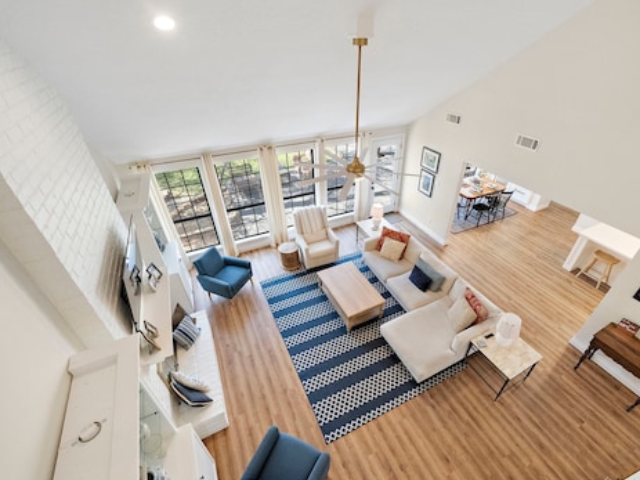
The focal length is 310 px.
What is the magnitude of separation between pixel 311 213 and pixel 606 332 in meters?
4.80

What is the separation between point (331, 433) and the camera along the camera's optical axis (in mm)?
3516

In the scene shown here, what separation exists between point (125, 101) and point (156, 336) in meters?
2.33

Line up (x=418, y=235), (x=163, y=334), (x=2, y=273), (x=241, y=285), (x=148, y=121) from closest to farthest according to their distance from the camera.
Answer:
(x=2, y=273), (x=163, y=334), (x=148, y=121), (x=241, y=285), (x=418, y=235)

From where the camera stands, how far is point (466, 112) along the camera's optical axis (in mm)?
4910

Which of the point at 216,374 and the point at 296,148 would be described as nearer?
the point at 216,374

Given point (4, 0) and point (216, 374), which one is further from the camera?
point (216, 374)

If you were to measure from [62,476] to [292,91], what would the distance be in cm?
378

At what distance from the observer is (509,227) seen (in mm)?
6812

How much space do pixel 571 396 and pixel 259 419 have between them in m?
3.88

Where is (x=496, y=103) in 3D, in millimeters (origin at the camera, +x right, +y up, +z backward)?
(2717, 2073, -4301)

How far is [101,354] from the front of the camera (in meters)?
2.21

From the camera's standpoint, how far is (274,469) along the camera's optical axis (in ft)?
9.68

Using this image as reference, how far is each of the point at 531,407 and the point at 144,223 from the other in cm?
531

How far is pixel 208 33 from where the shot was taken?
8.30ft

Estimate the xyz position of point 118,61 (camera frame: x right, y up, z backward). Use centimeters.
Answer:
(-160, 145, -270)

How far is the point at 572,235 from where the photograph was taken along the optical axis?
634 cm

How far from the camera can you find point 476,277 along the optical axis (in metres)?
5.46

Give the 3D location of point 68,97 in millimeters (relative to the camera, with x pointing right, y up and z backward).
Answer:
(-2268, 1314, -3119)

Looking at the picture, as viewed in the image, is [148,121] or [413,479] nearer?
[413,479]

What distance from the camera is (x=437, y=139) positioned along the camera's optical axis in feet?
18.9

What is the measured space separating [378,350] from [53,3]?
4.48 meters

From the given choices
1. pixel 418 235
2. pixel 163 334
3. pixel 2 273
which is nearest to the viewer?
pixel 2 273
